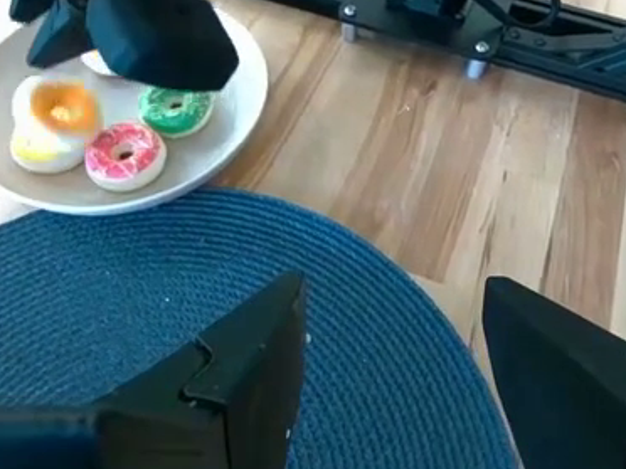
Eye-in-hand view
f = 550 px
How far away along the pointing direction is the tiny pink donut from the gripper fingertips? [inches]
Answer:
9.7 inches
Left or right: which way must the jaws travel to line up with the tiny pink donut?
Answer:
Left
